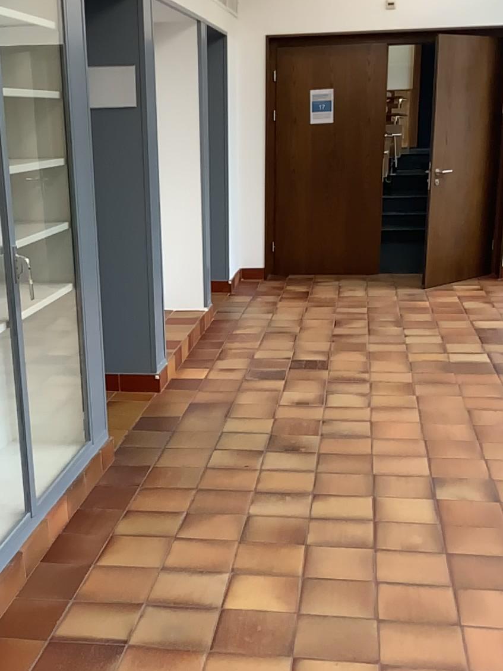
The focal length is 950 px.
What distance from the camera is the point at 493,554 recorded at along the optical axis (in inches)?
134

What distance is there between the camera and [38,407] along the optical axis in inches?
154

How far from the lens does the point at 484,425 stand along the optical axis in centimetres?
482

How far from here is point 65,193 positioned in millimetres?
3691

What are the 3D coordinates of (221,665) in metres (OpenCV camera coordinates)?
(-0.08, 0.95, 2.67)

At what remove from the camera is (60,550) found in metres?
3.41

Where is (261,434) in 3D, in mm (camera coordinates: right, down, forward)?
(50, 492, 4702)

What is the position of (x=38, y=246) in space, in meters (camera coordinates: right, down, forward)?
(-0.79, -0.33, 3.52)

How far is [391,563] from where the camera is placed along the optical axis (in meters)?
3.32

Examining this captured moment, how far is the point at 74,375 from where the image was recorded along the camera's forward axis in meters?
4.03

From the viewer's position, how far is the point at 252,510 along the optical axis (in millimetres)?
3788

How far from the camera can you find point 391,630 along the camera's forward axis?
288 centimetres
